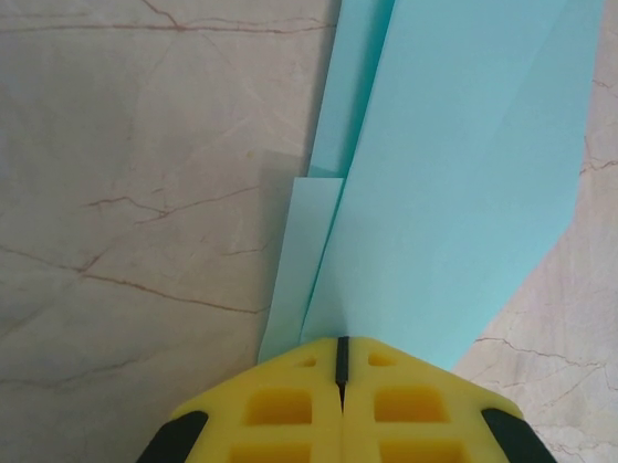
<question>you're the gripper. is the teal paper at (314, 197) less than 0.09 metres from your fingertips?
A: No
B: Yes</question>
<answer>B</answer>
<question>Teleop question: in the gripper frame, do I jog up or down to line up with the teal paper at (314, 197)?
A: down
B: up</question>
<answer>B</answer>
